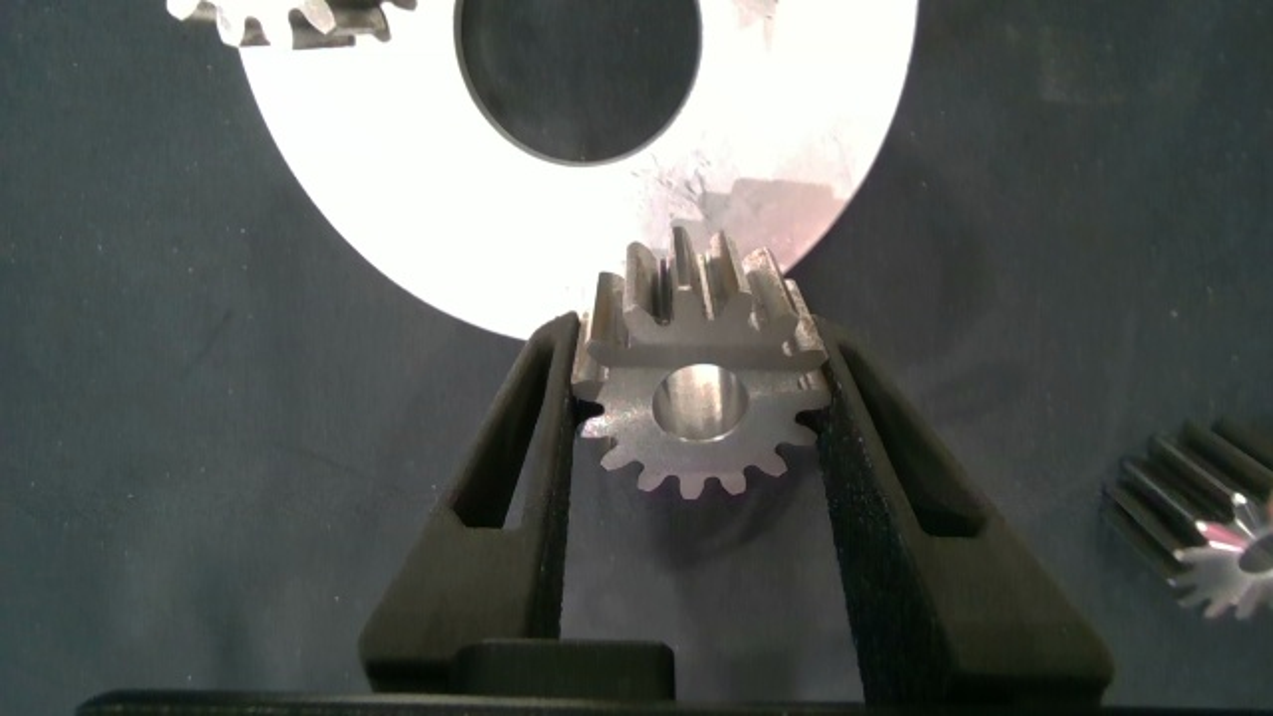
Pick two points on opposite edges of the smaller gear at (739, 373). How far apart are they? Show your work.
True size: about 4.0 cm
Edge pixels: (580, 342), (827, 391)
Apparent size = sqrt((827 - 580)^2 + (391 - 342)^2) = 252 px
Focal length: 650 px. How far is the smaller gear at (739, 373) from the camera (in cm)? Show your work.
Distance = focal length * true size / apparent size = 650 * 4.0 / 252 = 10.3 cm
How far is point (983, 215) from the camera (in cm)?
16.3
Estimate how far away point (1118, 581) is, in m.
0.22
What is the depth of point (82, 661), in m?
0.22
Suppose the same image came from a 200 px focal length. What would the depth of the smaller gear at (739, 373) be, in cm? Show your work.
Distance = focal length * true size / apparent size = 200 * 4.0 / 252 = 3.2 cm
